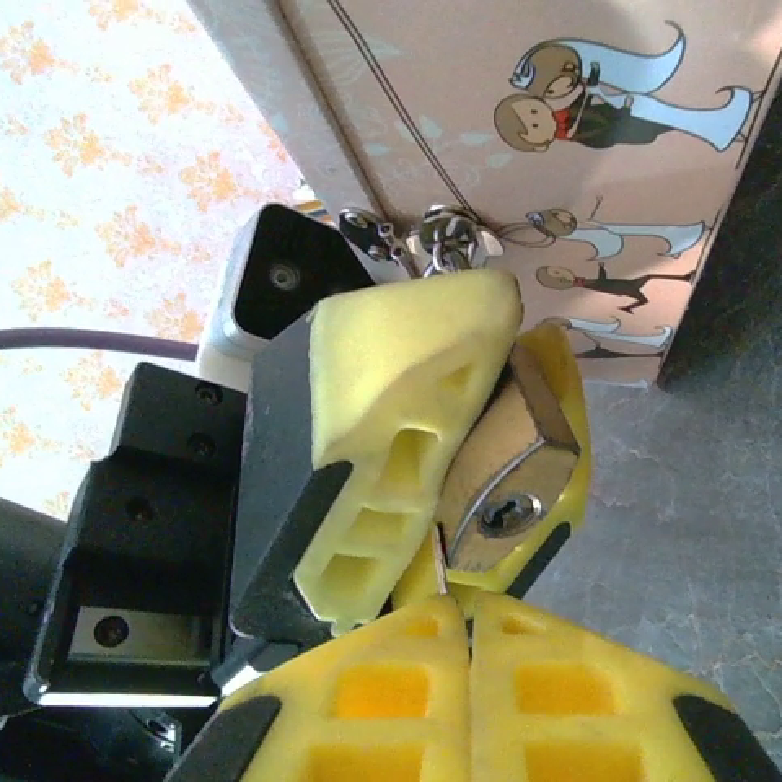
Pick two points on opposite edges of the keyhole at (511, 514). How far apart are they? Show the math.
Physical span ~ 1.0 cm
Edge pixels: (481, 525), (541, 505)
Span in pixels = sqrt((541 - 481)**2 + (525 - 505)**2) = 63 px
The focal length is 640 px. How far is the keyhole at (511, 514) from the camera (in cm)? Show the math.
Distance = focal length * physical span / span in pixels = 640 * 1.0 / 63 = 10.2 cm
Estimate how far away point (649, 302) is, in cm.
16.2
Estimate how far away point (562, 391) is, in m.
0.104
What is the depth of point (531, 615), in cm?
8.3
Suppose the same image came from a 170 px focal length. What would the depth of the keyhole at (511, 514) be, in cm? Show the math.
Distance = focal length * physical span / span in pixels = 170 * 1.0 / 63 = 2.7 cm
